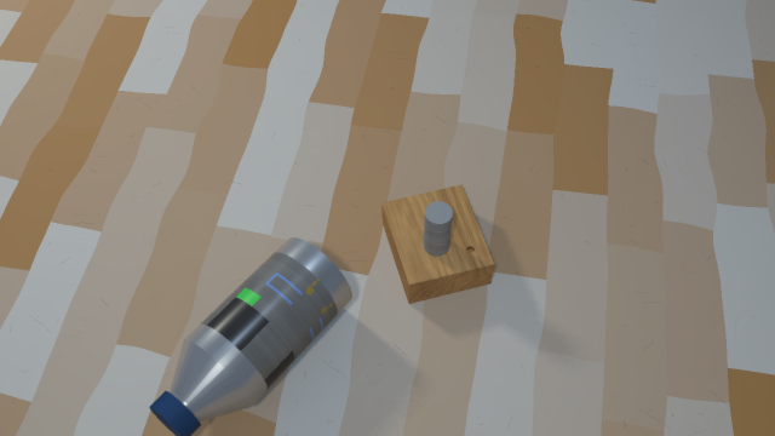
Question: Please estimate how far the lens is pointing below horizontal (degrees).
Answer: 55°

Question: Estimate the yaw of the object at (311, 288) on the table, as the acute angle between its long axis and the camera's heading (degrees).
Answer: 40°

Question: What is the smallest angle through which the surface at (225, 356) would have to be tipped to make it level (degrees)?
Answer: 18°

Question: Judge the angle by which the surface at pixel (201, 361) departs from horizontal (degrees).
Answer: 31°

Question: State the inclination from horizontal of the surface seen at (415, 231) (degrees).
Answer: 0°

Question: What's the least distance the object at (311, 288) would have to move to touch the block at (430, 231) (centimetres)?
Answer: 3.9 cm

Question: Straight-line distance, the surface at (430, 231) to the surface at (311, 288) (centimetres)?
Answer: 8.7 cm

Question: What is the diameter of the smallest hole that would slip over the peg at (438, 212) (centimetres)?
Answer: 1.8 cm

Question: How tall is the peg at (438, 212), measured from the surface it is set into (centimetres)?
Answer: 3.9 cm

